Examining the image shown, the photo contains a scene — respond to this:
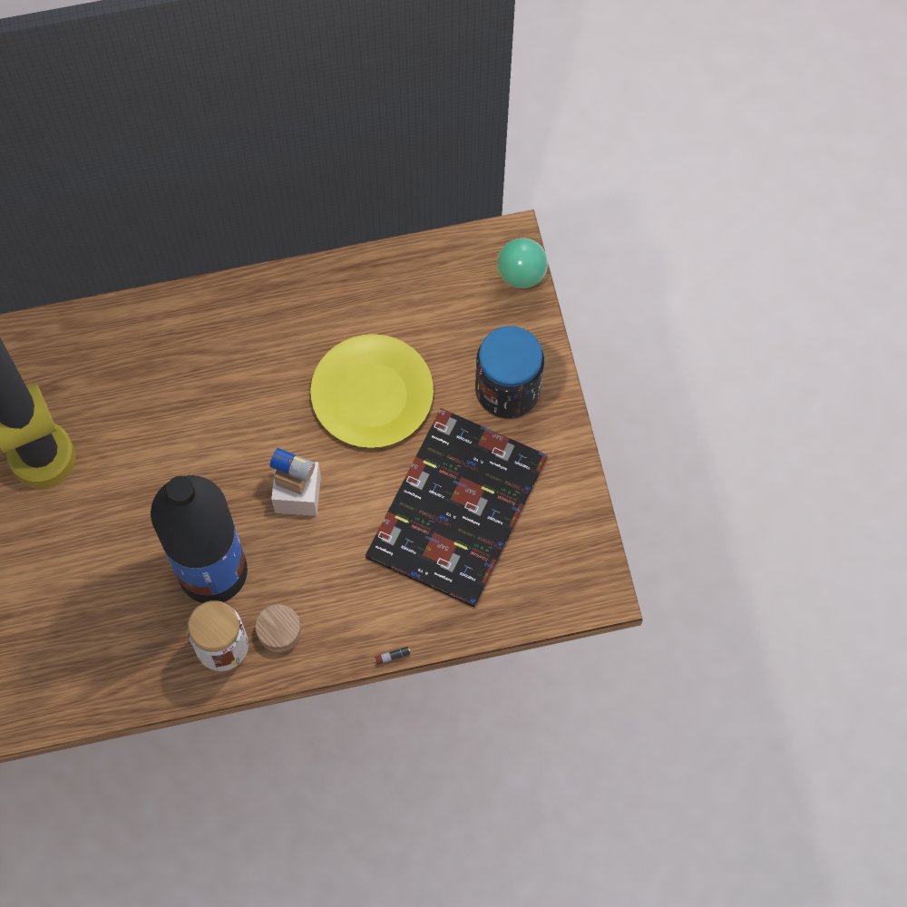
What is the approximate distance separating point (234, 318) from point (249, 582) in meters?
0.366

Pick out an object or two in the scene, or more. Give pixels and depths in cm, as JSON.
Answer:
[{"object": "plate", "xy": [372, 390], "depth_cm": 244.0}, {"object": "jar", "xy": [509, 372], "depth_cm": 232.7}]

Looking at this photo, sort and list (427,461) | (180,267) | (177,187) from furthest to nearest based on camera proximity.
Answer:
(180,267) > (177,187) > (427,461)

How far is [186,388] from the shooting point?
244.4 centimetres

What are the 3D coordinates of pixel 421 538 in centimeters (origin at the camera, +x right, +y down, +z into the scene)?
(-4.1, 10.7, 236.3)

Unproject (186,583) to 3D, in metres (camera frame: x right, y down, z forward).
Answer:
(-0.326, 0.159, 2.276)

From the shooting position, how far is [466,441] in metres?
2.409

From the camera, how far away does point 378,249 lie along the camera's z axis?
251.6cm

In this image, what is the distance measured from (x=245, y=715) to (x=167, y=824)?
0.219m

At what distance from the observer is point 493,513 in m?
2.375

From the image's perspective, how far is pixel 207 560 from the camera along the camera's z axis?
7.143 ft

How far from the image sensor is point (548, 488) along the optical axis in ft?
7.865

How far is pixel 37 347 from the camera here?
2463mm

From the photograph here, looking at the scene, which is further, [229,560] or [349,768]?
[349,768]

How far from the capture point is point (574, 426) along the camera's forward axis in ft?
7.964

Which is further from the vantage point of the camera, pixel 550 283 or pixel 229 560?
pixel 550 283

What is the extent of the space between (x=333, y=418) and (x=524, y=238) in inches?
13.67

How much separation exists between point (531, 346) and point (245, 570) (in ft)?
1.494
